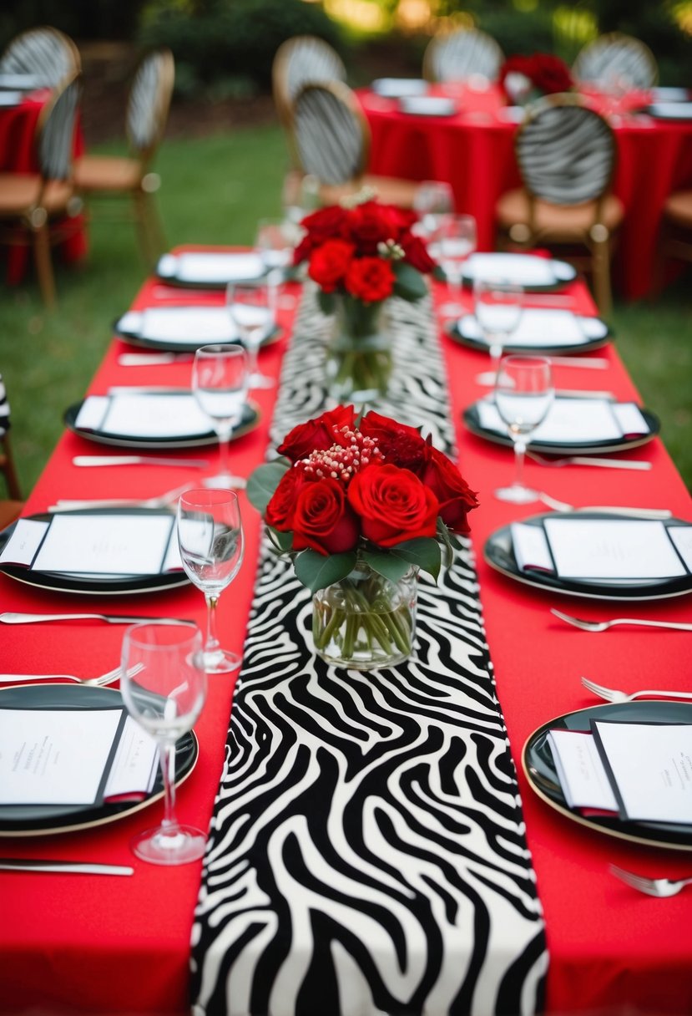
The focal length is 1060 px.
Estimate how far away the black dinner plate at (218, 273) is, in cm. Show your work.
Endpoints: (155, 270), (266, 270)
Physical size ≈ 28.4 cm
Size in the image = 266 − 155 = 111 px
Distance from the camera = focal length × physical size ÷ size in the image = 1060 × 28.4 ÷ 111 = 271.2 cm
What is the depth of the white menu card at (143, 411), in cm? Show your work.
Endpoints: (75, 419), (211, 422)
Physical size ≈ 24.6 cm
Size in the image = √((211 − 75)² + (422 − 419)²) = 136 px
Distance from the camera = focal length × physical size ÷ size in the image = 1060 × 24.6 ÷ 136 = 191.7 cm
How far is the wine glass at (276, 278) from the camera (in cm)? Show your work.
Endpoints: (270, 222), (292, 310)
Physical size ≈ 21.7 cm
Size in the image = √((292 − 270)² + (310 − 222)²) = 91 px
Distance from the camera = focal length × physical size ÷ size in the image = 1060 × 21.7 ÷ 91 = 252.8 cm
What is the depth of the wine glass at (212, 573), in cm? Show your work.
Endpoints: (207, 488), (221, 674)
Physical size ≈ 21.2 cm
Size in the image = √((221 − 207)² + (674 − 488)²) = 187 px
Distance from the camera = focal length × physical size ÷ size in the image = 1060 × 21.2 ÷ 187 = 120.2 cm
